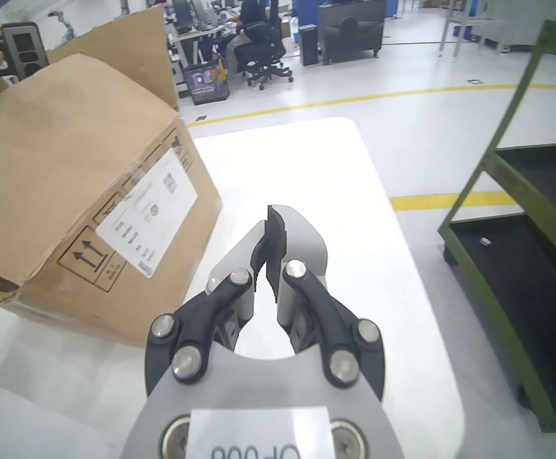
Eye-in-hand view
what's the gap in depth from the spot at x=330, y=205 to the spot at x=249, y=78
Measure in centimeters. 237.3
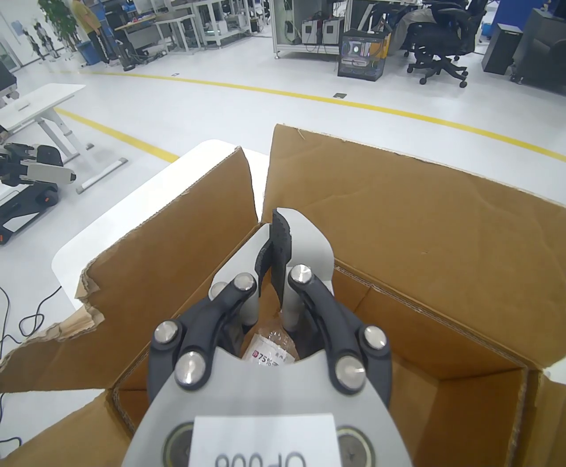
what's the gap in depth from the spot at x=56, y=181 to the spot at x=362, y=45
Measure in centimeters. 155.9
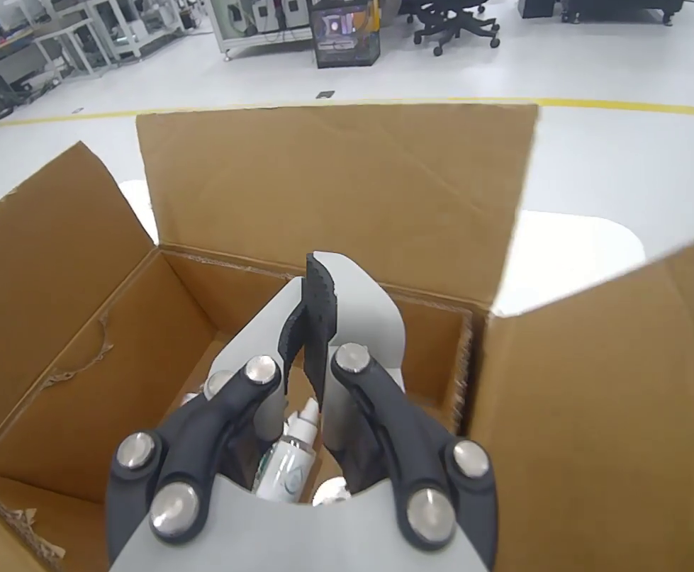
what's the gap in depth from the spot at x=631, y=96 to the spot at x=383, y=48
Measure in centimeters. 96.9
